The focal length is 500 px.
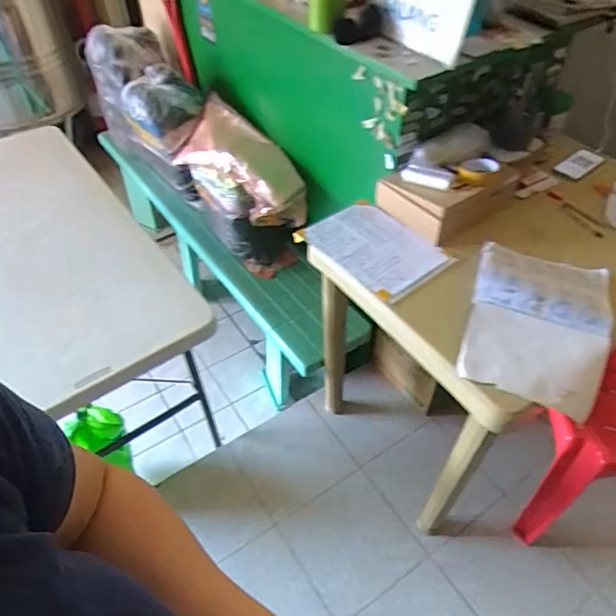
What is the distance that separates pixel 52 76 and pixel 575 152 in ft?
6.103

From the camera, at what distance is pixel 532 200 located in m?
1.242

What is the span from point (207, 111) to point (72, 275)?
25.06 inches

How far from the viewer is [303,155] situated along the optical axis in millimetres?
1757

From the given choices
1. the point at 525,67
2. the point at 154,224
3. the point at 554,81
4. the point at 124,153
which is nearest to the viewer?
the point at 525,67

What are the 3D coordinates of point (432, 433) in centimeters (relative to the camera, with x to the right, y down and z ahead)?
(38.7, 39.1, 156.2)

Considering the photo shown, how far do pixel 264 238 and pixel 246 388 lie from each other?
0.597 metres

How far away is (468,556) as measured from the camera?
132.9 centimetres

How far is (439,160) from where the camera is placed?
46.25 inches

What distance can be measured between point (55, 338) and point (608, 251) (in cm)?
126.4

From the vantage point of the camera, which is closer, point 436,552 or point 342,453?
point 436,552

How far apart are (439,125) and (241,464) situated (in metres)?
1.078

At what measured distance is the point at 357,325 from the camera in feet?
4.987

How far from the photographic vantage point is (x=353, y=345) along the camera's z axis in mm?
1558

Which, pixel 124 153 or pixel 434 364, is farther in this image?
pixel 124 153

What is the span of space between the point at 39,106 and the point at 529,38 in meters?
1.850

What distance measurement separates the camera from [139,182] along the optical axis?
6.310 feet

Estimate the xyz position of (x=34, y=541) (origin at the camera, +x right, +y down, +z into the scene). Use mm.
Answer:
(-126, 107, 230)

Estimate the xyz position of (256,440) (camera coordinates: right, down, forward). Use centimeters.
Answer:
(-15.7, 40.3, 152.6)

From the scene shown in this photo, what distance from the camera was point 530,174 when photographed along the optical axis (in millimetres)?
1297

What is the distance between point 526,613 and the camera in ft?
4.080

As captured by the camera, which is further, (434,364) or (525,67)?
(525,67)

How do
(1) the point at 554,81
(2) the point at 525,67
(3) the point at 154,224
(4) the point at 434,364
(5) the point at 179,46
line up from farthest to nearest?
1. (3) the point at 154,224
2. (5) the point at 179,46
3. (1) the point at 554,81
4. (2) the point at 525,67
5. (4) the point at 434,364
